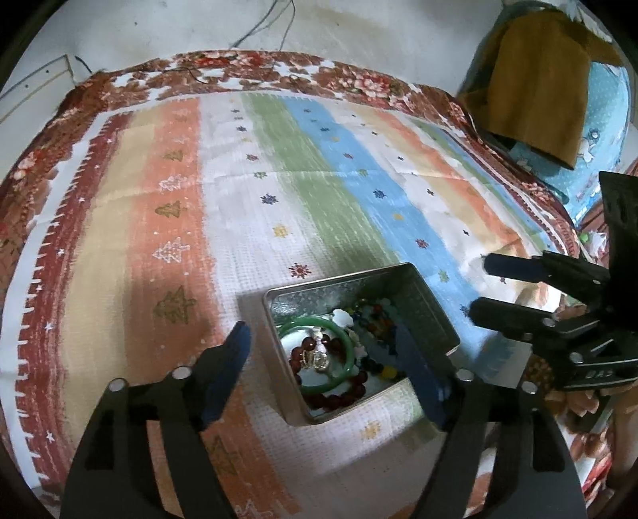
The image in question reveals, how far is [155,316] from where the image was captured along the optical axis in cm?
18.1

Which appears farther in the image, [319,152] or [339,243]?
[319,152]

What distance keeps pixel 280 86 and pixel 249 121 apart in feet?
1.184

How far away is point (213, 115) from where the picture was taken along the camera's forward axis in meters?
0.437

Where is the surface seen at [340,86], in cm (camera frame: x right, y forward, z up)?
(6.9, 79.7, 71.4)

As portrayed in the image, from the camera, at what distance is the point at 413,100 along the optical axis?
926 millimetres

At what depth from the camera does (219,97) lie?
1.658 feet

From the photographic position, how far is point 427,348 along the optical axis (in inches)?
3.48

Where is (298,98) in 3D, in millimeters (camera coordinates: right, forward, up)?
(-72, 608, 491)

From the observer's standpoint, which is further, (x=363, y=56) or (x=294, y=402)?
(x=363, y=56)

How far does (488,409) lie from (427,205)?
1.404 feet

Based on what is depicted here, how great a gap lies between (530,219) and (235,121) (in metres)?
0.951

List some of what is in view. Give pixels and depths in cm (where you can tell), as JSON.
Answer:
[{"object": "green bangle", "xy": [347, 343]}, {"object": "metal tin", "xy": [423, 304], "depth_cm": 21.0}]

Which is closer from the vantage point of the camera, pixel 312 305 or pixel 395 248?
pixel 312 305

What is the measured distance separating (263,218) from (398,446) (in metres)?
0.295

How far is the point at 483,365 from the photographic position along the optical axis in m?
0.246

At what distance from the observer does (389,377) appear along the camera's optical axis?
0.695ft

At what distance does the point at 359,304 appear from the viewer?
0.238m
